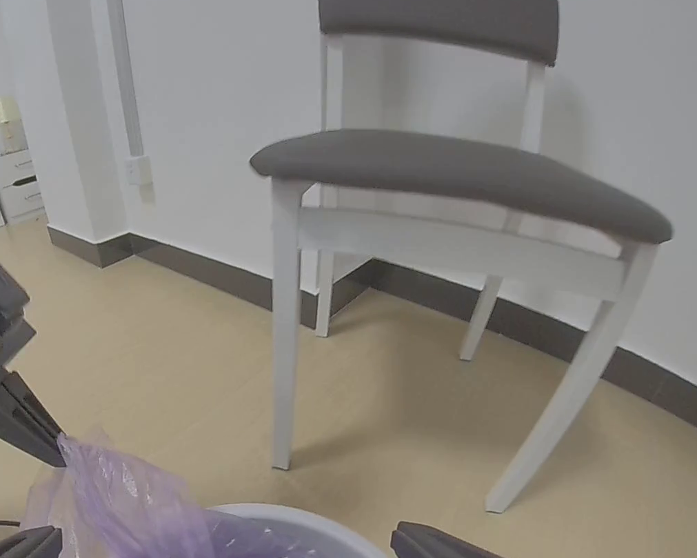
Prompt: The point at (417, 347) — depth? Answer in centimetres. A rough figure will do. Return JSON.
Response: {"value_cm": 83}

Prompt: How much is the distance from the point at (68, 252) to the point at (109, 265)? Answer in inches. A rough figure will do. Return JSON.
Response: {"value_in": 13}

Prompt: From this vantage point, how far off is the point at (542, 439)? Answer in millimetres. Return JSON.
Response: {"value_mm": 409}

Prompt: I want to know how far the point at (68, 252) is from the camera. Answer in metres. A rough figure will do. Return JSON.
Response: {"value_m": 1.17}

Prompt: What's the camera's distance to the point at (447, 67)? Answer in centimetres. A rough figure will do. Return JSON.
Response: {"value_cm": 78}

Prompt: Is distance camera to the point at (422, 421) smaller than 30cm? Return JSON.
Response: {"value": false}

